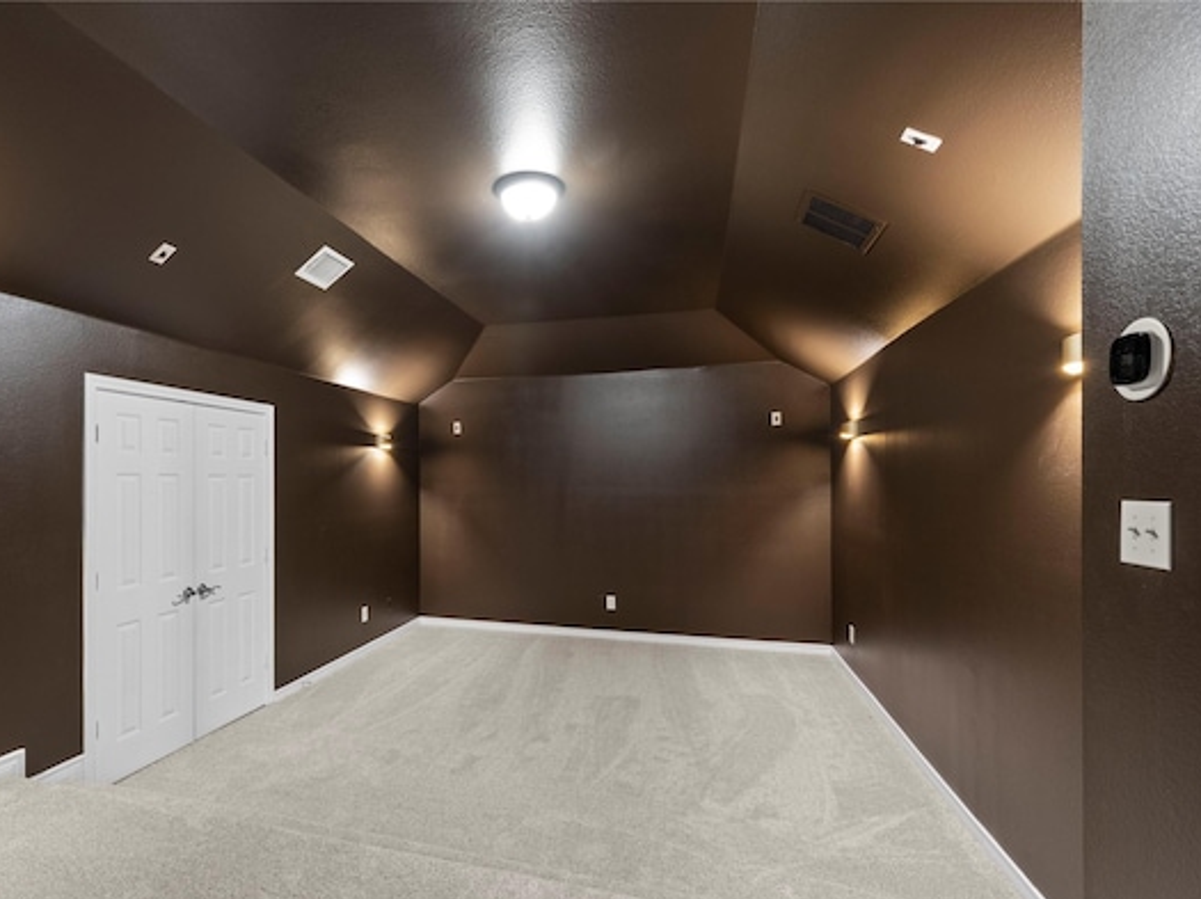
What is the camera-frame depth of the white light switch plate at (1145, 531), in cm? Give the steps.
Edge pixels: (1146, 500), (1146, 568)
Real size parallel to the image plane ≈ 12.2 cm
Apparent size = 568 − 500 = 68 px
Focal length ≈ 570 px
Depth = focal length × real size / apparent size = 570 × 12.2 / 68 = 102.3 cm
